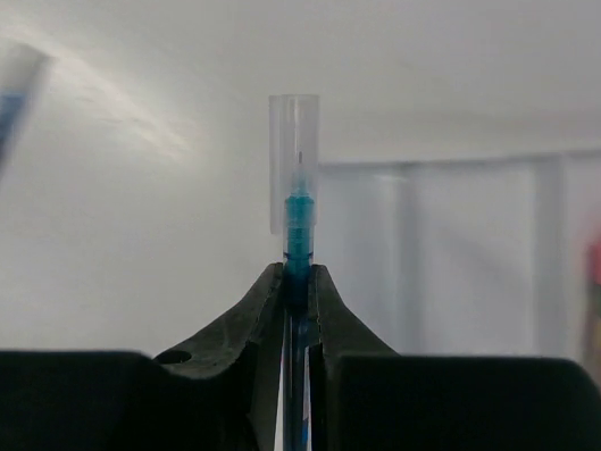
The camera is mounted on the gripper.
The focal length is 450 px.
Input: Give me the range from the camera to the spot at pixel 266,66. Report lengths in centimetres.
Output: 27.3 cm
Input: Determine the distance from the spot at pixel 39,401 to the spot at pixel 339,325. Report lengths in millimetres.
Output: 65 mm
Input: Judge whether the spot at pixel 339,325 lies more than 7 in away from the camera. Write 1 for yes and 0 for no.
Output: 0
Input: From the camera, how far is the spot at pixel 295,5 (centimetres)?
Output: 27.0 cm
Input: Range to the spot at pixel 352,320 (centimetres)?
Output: 9.5 cm
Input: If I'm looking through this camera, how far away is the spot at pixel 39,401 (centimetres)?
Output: 3.2 cm
